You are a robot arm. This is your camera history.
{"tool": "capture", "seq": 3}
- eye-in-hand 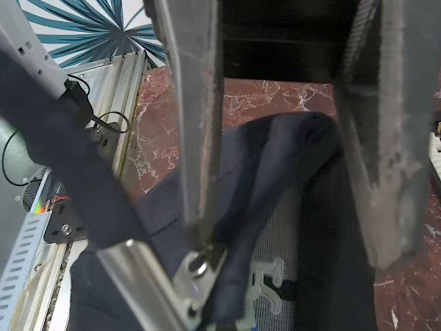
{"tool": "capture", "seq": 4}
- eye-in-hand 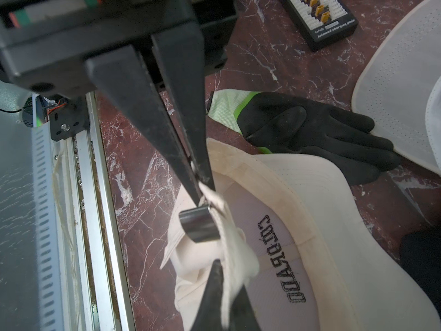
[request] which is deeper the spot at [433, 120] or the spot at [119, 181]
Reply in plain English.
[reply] The spot at [119, 181] is farther.
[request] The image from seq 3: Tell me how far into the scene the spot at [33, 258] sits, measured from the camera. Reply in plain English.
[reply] The spot at [33, 258] sits about 47.5 cm away.
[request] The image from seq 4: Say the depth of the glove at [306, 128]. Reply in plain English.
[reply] About 24.7 cm.
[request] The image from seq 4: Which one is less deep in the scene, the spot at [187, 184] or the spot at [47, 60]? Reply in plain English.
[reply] The spot at [47, 60], it seems.
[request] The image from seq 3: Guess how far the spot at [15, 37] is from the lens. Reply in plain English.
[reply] 35.5 cm, roughly.
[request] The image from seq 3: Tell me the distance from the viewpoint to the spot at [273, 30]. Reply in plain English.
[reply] It's about 12.4 cm away.
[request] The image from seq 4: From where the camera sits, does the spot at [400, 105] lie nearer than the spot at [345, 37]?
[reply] Yes
